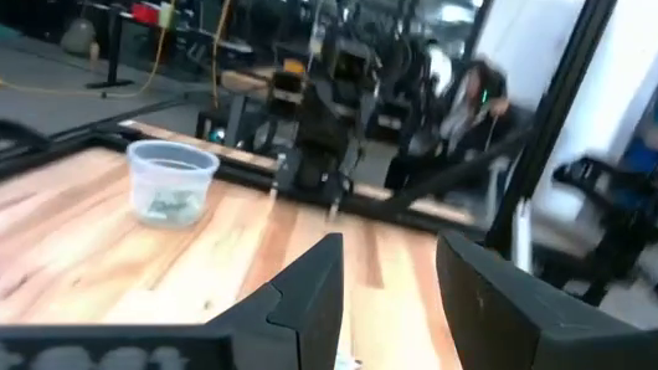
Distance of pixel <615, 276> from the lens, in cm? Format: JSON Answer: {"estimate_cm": 69.9}
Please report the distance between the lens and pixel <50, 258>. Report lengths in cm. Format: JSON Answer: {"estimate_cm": 41.6}
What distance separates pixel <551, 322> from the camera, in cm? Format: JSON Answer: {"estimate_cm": 5.8}
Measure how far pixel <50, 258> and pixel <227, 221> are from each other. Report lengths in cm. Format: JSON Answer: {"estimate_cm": 21.0}
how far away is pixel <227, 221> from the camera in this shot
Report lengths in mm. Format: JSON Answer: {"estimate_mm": 576}
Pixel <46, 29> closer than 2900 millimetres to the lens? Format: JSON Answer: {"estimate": false}
